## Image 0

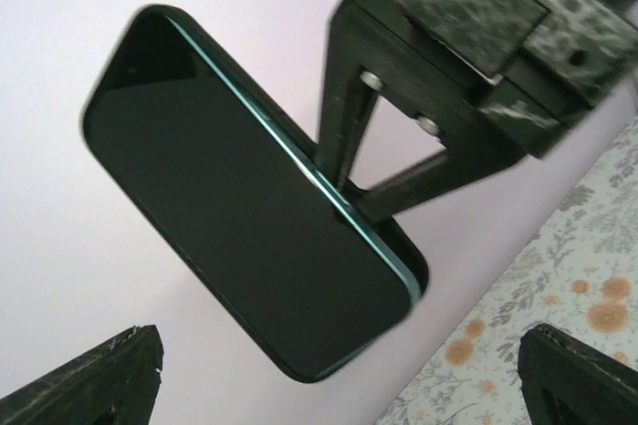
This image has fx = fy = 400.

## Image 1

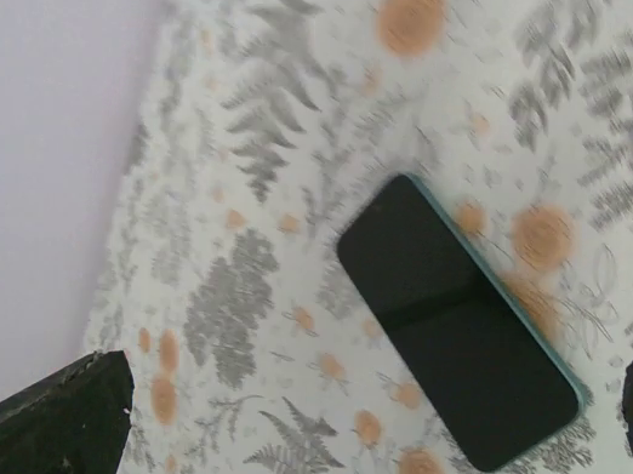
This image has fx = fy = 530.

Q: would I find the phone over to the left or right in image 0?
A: left
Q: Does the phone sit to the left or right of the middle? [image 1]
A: right
